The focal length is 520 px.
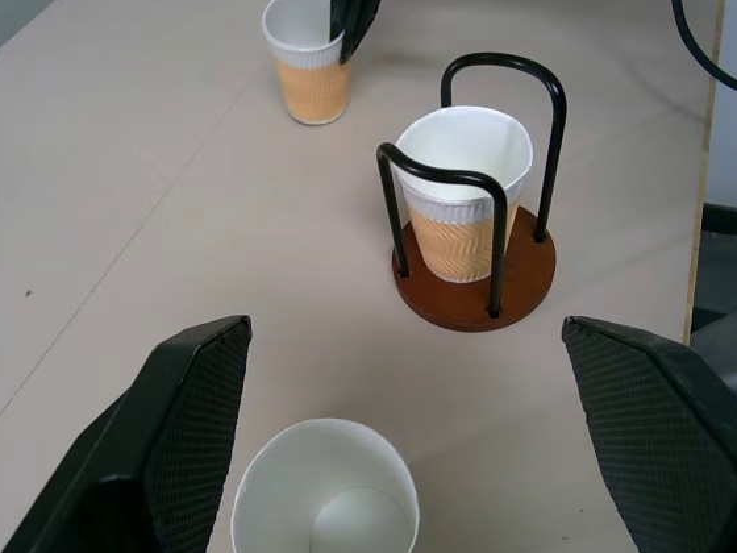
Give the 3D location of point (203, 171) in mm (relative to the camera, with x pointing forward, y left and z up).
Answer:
(447, 143, 91)

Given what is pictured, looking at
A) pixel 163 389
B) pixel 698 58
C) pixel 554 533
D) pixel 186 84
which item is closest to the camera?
pixel 163 389

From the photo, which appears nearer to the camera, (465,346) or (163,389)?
(163,389)

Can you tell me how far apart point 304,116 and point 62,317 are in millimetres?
252

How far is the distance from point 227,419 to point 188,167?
408 millimetres

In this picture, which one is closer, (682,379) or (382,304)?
(682,379)

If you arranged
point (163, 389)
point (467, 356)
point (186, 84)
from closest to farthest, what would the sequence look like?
point (163, 389) → point (467, 356) → point (186, 84)

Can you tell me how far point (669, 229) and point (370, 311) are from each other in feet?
0.65

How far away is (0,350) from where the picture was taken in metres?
0.38

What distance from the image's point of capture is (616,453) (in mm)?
86

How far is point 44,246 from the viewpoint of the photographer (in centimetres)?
43.1

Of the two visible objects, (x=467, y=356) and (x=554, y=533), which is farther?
(x=467, y=356)

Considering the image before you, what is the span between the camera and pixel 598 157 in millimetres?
379

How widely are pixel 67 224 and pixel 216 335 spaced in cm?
43.0

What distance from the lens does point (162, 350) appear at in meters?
0.08

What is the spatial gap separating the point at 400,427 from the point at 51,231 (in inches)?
13.86

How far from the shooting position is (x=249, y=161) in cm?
44.4

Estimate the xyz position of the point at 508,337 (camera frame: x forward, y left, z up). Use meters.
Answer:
(0.315, -0.084, -0.037)

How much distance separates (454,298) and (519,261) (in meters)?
0.05

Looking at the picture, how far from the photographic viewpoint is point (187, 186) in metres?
0.44

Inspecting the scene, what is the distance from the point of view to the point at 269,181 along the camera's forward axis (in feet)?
1.40

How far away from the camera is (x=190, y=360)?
0.242ft

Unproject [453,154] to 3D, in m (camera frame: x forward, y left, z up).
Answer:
(0.305, -0.049, 0.070)
